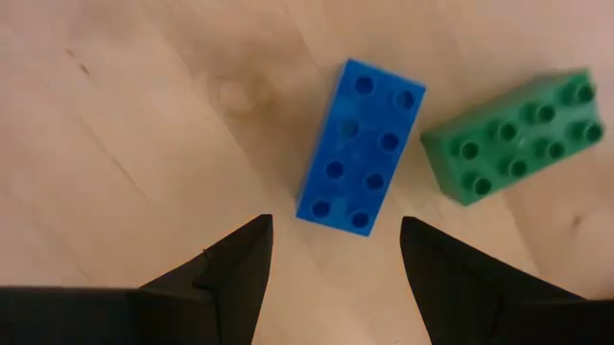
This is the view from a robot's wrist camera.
Q1. If the green block at <513, 135> shifted slightly left in the frame, would the horizontal distance between the green block at <513, 135> and the blue block at <362, 146> shrink?
A1. yes

Q2. Which of the image's two halves, right or left, should you print if you want the green block at <513, 135> out of the print?
A2. left

